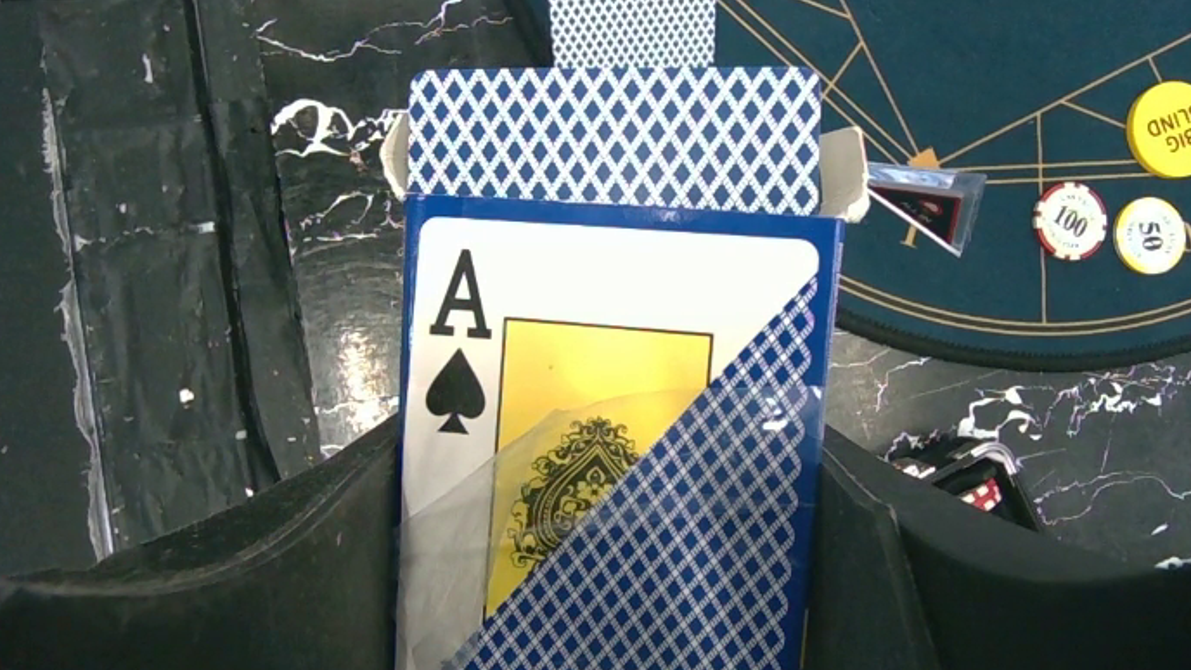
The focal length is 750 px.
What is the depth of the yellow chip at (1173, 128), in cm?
39.5
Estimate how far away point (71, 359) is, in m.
0.331
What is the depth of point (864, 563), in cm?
8.8
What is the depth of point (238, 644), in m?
0.068
